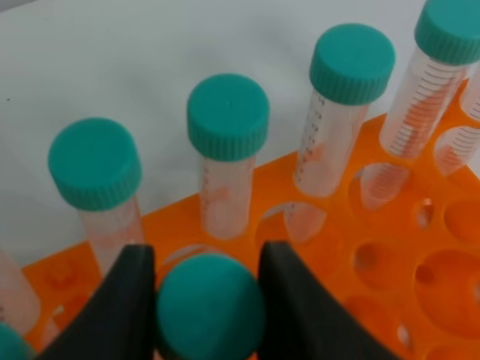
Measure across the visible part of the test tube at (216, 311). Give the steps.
Real size: about 1.9 cm
Edge pixels: (155, 311), (264, 311)
Size in the image = 264 - 155 = 109 px
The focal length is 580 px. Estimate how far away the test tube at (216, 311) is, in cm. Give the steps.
Distance from the camera = focal length * real size / size in the image = 580 * 1.9 / 109 = 10.1 cm
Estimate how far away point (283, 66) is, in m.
0.31
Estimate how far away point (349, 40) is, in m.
0.16
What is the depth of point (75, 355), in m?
0.08
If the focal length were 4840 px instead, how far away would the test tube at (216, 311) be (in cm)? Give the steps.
Distance from the camera = focal length * real size / size in the image = 4840 * 1.9 / 109 = 84.4 cm
